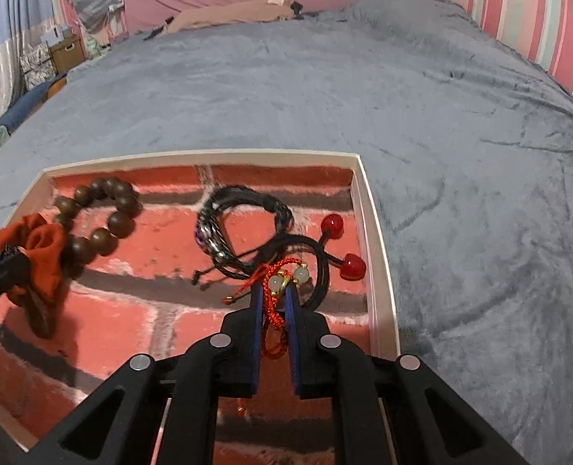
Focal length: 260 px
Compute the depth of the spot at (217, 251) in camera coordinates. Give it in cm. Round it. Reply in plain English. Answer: 16 cm.
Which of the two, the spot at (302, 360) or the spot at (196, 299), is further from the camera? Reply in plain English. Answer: Looks like the spot at (196, 299).
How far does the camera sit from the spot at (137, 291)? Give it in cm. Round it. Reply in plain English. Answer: The camera is 15 cm from the spot at (137, 291).
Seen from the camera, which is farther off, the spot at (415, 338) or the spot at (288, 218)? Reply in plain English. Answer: The spot at (288, 218), I'd say.
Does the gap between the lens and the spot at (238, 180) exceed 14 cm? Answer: Yep.
